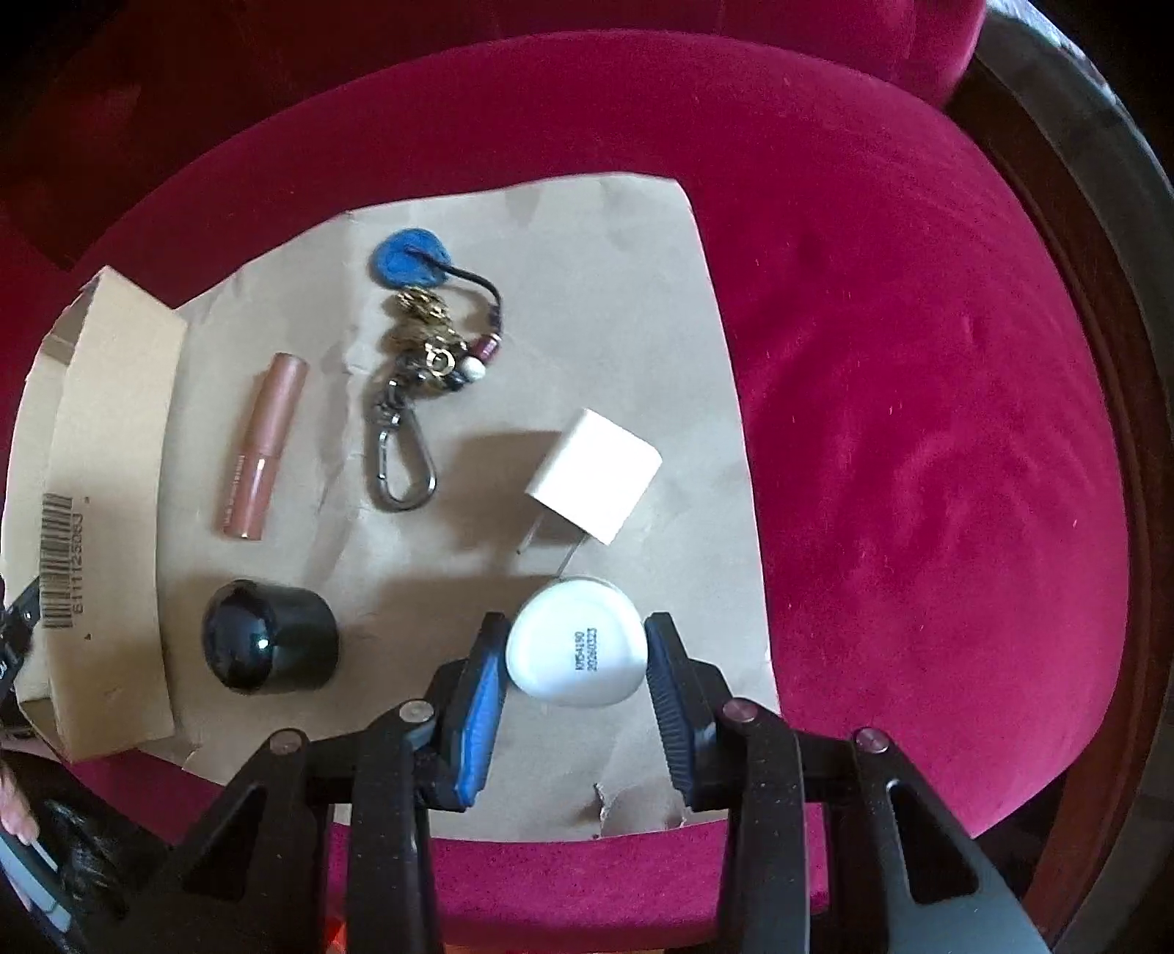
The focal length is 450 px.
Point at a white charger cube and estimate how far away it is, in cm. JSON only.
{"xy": [593, 478], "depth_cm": 11.8}
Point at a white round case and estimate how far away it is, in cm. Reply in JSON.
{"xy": [566, 661], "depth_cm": 10.1}
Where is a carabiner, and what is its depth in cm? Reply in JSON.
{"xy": [426, 368], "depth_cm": 14.0}
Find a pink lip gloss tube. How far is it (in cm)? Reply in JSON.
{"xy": [265, 441], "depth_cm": 13.5}
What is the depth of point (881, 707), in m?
0.132
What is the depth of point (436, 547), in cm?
14.0
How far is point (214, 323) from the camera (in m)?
0.151
